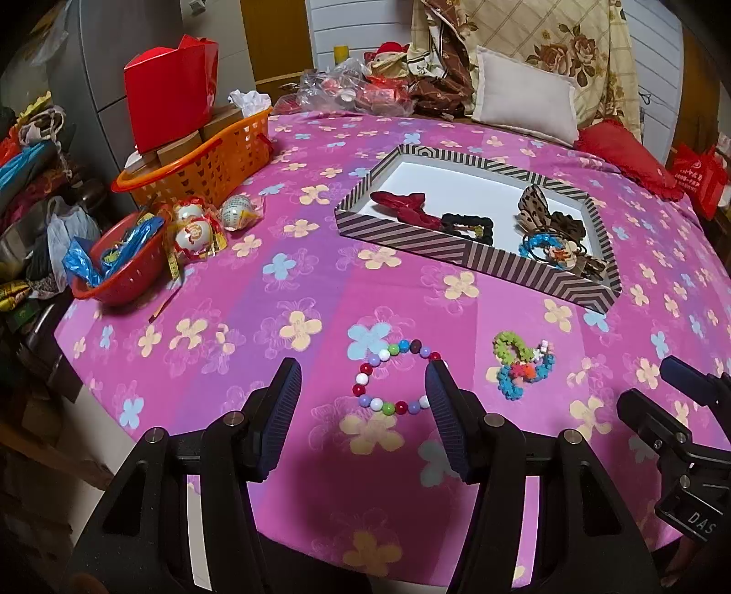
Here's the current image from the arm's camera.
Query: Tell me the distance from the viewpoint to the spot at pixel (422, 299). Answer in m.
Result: That's 0.260 m.
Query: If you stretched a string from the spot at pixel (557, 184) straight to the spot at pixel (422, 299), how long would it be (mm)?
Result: Close to 321 mm.
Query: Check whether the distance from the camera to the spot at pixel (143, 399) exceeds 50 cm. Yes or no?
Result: No.
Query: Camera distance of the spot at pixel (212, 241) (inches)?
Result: It's roughly 13.1 in from the lens.
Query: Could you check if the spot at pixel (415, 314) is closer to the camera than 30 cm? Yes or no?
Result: Yes.
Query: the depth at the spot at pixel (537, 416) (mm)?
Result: Its depth is about 176 mm.
